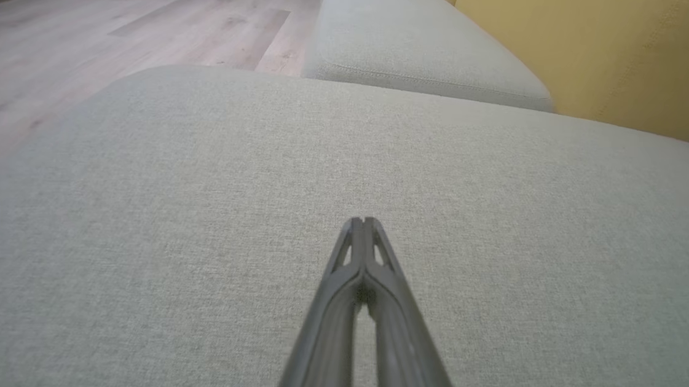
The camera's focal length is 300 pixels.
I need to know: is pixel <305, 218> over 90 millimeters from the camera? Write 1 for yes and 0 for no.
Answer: 1
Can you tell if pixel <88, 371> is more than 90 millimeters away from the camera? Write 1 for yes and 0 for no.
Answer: 1
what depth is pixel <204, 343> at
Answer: Pixel <204, 343> appears at a camera distance of 161 millimeters.
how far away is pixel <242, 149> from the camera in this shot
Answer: From the look of it, pixel <242, 149> is 276 millimeters from the camera.
